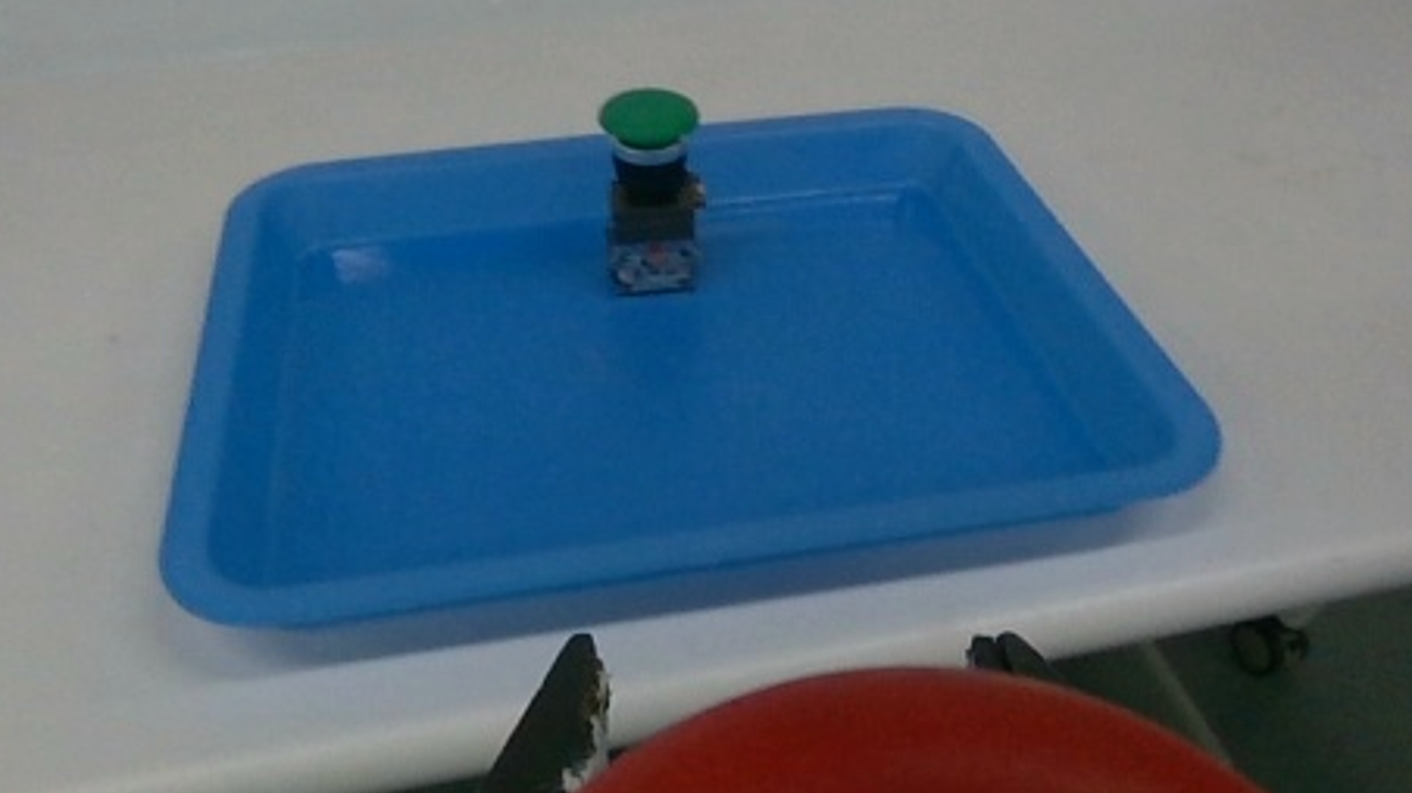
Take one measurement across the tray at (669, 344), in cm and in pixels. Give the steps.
Actual span ≈ 32.4 cm
Opposite edges: (185, 415), (1103, 281)
Apparent span = √((1103 − 185)² + (415 − 281)²) = 928 px
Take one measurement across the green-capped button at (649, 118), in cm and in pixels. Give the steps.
Actual span ≈ 3.6 cm
Opposite edges: (601, 118), (698, 118)
Apparent span = 698 − 601 = 97 px
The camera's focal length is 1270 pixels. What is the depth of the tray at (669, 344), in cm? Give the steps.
Distance from the camera = focal length × actual span ÷ apparent span = 1270 × 32.4 ÷ 928 = 44.3 cm
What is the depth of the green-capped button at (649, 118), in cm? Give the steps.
Distance from the camera = focal length × actual span ÷ apparent span = 1270 × 3.6 ÷ 97 = 47.1 cm
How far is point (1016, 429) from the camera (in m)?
0.44
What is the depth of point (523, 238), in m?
0.54
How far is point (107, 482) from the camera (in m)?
0.43
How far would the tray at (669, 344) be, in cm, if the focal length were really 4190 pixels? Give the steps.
Distance from the camera = focal length × actual span ÷ apparent span = 4190 × 32.4 ÷ 928 = 146.3 cm
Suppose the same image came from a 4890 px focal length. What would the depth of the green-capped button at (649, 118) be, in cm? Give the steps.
Distance from the camera = focal length × actual span ÷ apparent span = 4890 × 3.6 ÷ 97 = 181.5 cm
